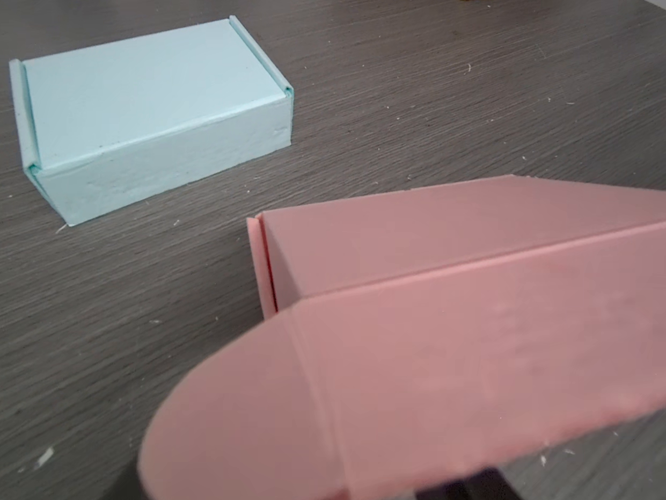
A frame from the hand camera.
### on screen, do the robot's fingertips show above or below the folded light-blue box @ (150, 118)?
below

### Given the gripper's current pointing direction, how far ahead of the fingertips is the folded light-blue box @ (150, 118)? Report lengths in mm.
148 mm

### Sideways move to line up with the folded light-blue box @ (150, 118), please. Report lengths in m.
left by 0.087 m

